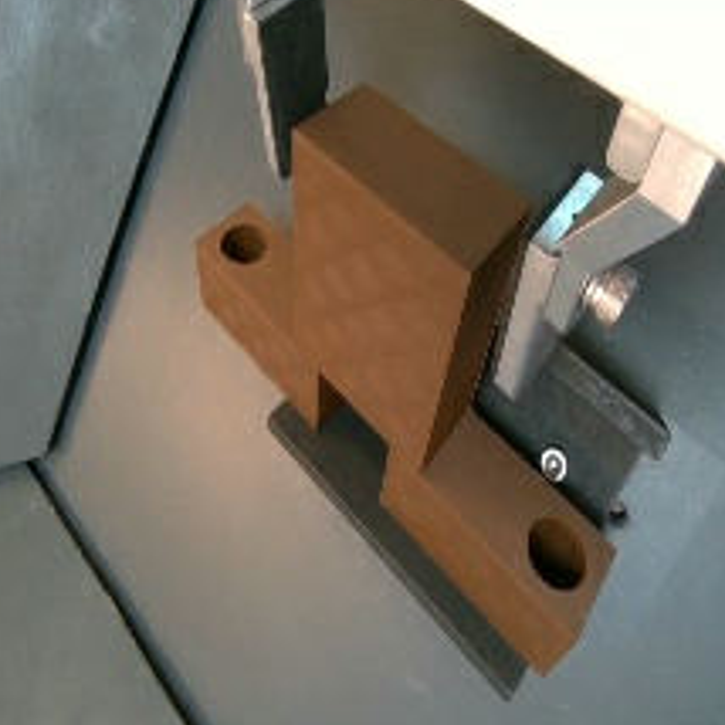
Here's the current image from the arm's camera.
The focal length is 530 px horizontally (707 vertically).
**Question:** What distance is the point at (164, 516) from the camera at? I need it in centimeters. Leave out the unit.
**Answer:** 29.9

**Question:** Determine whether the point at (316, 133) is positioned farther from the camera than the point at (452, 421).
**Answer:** No.

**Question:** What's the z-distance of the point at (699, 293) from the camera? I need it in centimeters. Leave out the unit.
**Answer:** 18.1

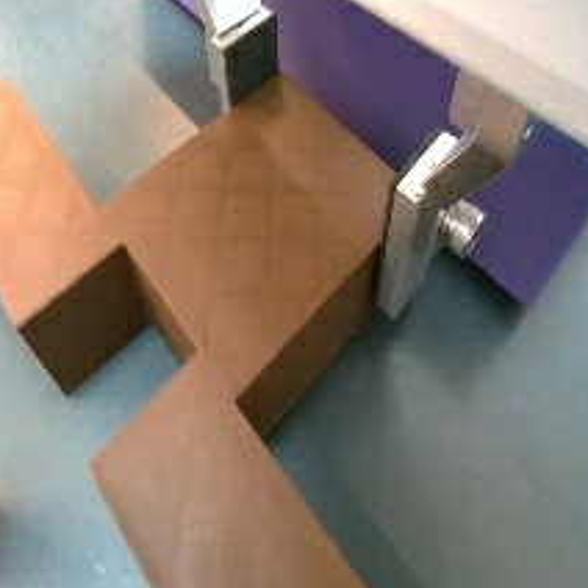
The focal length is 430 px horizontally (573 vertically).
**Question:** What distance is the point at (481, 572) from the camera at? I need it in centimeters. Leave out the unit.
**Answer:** 11.4

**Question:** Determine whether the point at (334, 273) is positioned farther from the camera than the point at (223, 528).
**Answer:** Yes.

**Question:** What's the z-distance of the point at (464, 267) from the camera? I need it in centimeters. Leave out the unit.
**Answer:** 15.8

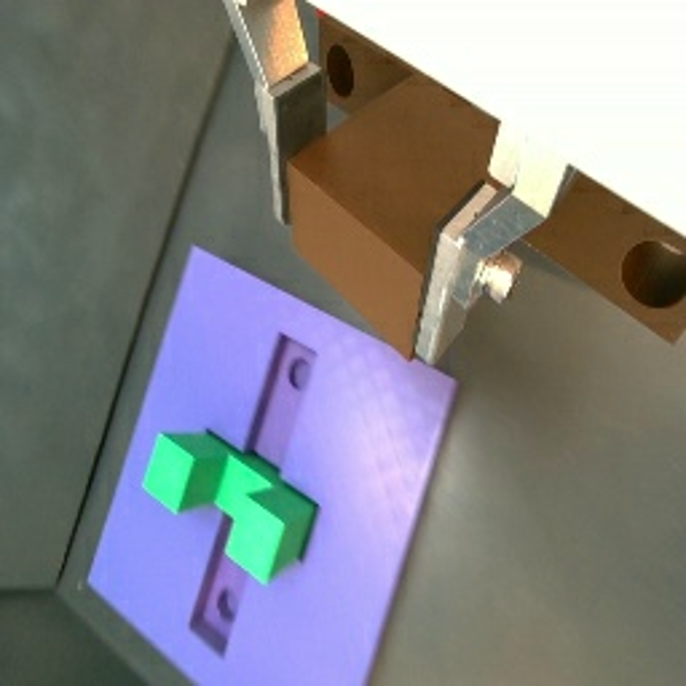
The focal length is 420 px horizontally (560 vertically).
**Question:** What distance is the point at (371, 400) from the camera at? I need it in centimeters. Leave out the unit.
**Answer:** 29.8

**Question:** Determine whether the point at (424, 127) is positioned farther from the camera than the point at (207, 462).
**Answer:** No.

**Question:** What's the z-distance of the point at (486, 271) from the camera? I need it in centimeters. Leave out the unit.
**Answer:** 11.4

